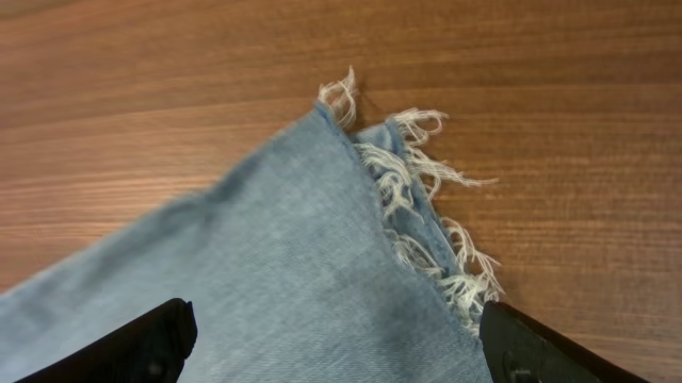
- how far sideways is the deep blue garment @ (x=306, y=255) from the tool tip
- For the deep blue garment @ (x=306, y=255): 0.016 meters left.
- Forward distance along the gripper's axis, fingertips to the deep blue garment @ (x=306, y=255)?
- 0.070 meters forward.
